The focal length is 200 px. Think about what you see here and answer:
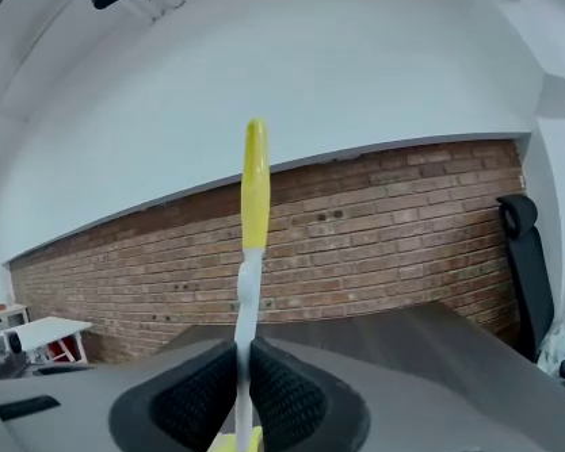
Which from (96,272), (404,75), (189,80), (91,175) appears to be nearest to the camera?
(404,75)

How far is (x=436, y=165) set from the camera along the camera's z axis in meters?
0.802

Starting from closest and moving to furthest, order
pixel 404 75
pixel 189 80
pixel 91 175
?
pixel 404 75 → pixel 189 80 → pixel 91 175

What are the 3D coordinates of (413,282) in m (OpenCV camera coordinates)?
(0.564, 0.230, 0.798)

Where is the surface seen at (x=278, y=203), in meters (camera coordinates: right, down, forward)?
(-0.017, -0.097, 0.890)

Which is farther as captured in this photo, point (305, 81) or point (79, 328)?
point (79, 328)

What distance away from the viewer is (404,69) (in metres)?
0.696

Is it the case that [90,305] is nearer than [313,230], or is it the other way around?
[313,230]

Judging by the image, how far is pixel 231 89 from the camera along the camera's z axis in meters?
0.793

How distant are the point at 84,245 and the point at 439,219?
2.108 meters

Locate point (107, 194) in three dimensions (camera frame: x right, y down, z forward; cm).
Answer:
(-94.8, -19.0, 88.0)

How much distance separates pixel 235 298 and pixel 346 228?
58.5 cm

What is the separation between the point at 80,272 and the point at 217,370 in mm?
1788

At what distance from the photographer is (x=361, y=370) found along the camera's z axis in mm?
69

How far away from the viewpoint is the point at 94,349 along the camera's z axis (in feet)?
3.401

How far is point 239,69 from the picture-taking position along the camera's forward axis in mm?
792

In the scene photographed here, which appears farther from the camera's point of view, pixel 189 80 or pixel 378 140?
pixel 189 80

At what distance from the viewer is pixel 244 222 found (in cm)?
12.1

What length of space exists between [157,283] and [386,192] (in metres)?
1.207

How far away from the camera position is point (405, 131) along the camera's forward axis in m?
0.698

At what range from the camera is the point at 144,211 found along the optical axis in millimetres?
989

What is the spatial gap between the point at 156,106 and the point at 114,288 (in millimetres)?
1132

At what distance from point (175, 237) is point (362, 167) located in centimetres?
94.3
